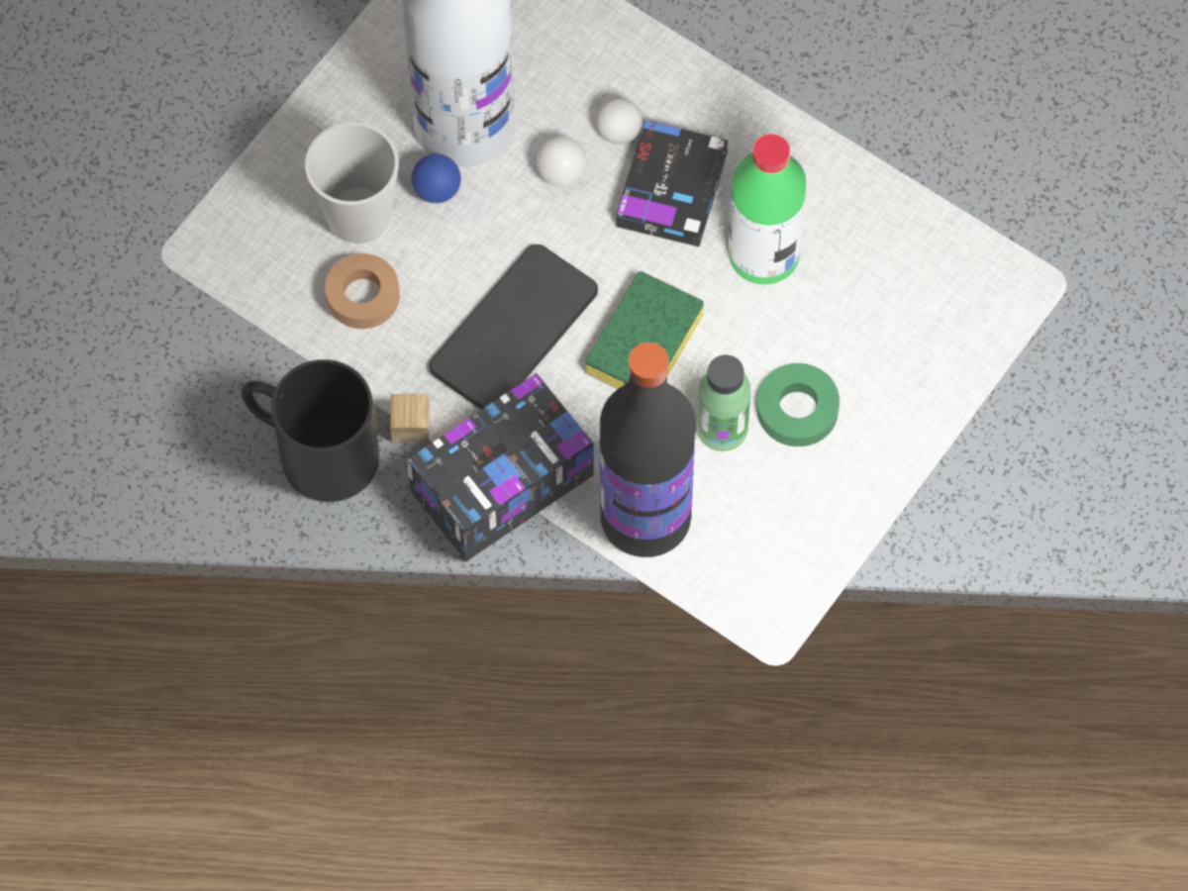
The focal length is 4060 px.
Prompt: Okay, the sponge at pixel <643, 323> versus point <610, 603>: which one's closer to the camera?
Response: The sponge at pixel <643, 323>

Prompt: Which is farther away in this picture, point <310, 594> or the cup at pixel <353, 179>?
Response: Point <310, 594>

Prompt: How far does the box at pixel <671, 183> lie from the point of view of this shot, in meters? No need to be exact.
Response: 3.5 metres

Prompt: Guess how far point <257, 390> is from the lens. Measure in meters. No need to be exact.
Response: 3.3 metres

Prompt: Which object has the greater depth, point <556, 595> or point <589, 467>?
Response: Point <556, 595>

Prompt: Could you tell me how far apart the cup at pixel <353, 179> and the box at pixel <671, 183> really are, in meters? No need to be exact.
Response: 0.3 metres

